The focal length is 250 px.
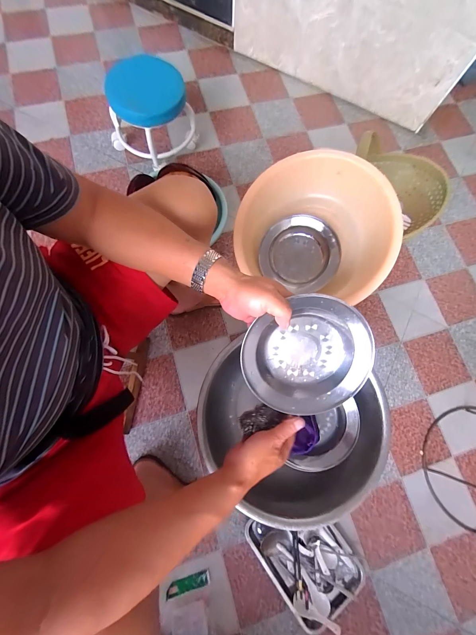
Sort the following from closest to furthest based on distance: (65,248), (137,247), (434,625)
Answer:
1. (137,247)
2. (65,248)
3. (434,625)

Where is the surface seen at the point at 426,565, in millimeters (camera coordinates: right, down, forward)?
(531, 695, 716)

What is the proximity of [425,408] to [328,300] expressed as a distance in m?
0.726

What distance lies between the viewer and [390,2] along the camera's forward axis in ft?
2.612

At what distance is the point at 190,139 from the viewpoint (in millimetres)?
975

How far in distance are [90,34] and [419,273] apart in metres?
1.752

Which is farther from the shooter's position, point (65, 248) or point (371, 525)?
point (371, 525)

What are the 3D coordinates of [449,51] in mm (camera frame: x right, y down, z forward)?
(687, -864, 827)

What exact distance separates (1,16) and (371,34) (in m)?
1.635

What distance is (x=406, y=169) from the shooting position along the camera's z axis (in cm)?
73.1

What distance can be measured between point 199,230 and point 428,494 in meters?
0.973

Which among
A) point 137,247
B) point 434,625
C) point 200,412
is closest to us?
point 137,247

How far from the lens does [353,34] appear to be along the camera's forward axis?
91.7 cm

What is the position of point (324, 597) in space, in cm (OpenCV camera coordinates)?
(23.0, 73.8, 67.2)

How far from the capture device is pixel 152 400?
78.6 centimetres

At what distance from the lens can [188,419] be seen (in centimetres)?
77.9

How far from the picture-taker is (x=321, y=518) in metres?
0.472

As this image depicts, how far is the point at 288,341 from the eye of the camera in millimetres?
404

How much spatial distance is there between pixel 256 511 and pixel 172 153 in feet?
3.690

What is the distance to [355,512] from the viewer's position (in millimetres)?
751

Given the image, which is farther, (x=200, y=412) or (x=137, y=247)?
(x=200, y=412)

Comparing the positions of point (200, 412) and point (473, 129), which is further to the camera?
point (473, 129)

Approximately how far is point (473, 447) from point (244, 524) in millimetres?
732
